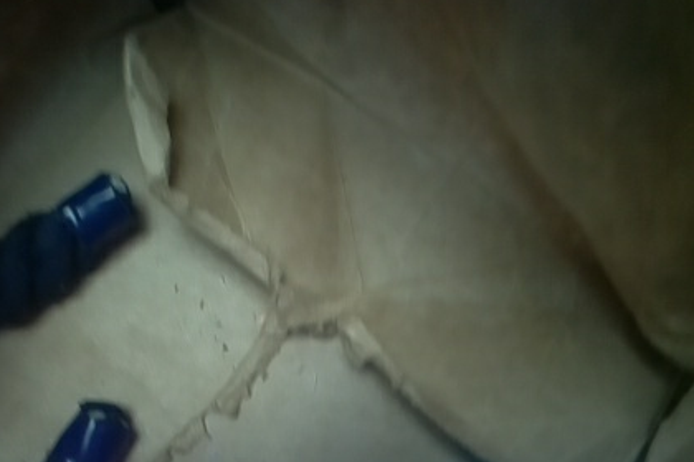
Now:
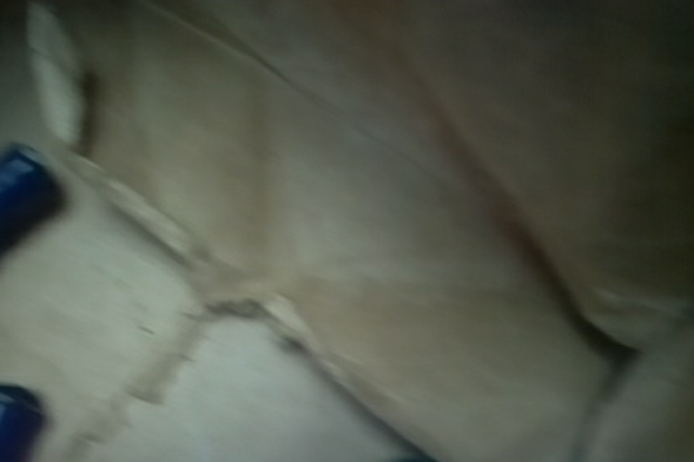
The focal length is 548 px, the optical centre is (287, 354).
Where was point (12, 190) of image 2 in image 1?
[96, 216]
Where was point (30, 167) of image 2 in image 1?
[114, 194]
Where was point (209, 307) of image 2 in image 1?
[287, 329]
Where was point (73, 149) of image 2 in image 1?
[163, 182]
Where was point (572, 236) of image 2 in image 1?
[640, 264]
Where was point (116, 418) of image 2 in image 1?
[199, 431]
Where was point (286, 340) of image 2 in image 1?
[360, 360]
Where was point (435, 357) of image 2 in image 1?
[502, 376]
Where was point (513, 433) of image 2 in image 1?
[575, 448]
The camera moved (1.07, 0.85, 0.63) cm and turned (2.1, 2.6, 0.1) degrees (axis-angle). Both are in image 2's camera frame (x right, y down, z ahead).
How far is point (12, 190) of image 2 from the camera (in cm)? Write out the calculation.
In image 1: (96, 216)
Lens distortion: too large to triangulate
Depth ≈ 10.8 cm
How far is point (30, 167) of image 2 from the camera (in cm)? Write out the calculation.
In image 1: (114, 194)
Lens distortion: too large to triangulate
Depth ≈ 10.9 cm
